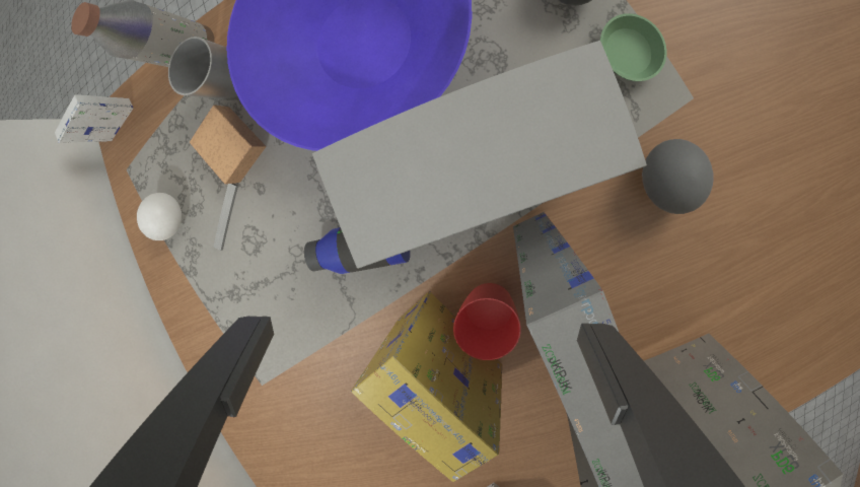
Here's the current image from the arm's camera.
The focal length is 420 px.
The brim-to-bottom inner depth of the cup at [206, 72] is 2.7 inches.
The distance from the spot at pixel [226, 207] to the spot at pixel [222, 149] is 2.8 inches.
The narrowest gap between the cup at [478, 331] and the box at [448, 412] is 0.2 inches.
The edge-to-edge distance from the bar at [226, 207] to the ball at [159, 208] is 1.9 inches.
